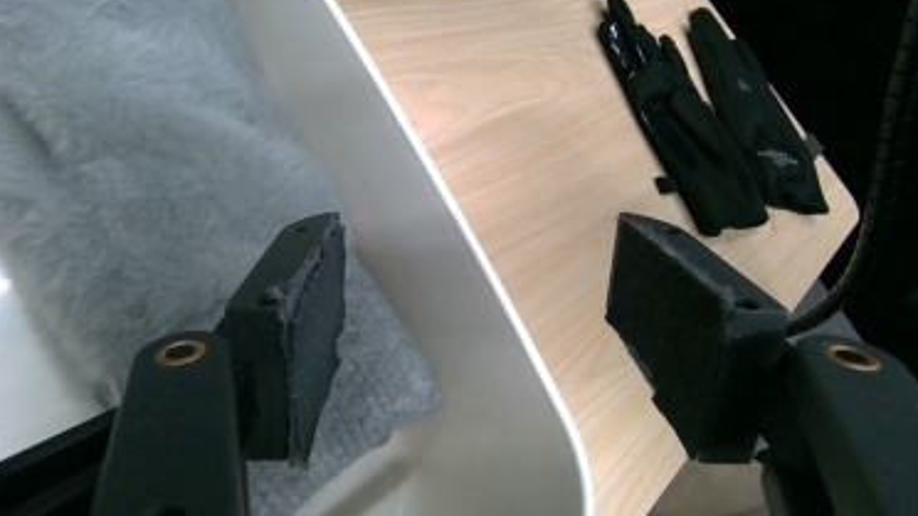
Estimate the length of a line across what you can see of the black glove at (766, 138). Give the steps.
True size ≈ 22.1 cm
Edges: (696, 10), (807, 213)
Size in pixels = √((807 - 696)² + (213 - 10)²) = 231 px
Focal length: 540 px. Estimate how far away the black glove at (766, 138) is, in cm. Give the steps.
Distance from the camera = focal length × true size / size in pixels = 540 × 22.1 / 231 = 51.7 cm
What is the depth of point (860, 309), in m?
1.268
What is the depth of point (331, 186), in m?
0.181
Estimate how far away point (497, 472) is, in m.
0.172
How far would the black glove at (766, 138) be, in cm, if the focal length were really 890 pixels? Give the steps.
Distance from the camera = focal length × true size / size in pixels = 890 × 22.1 / 231 = 85.1 cm
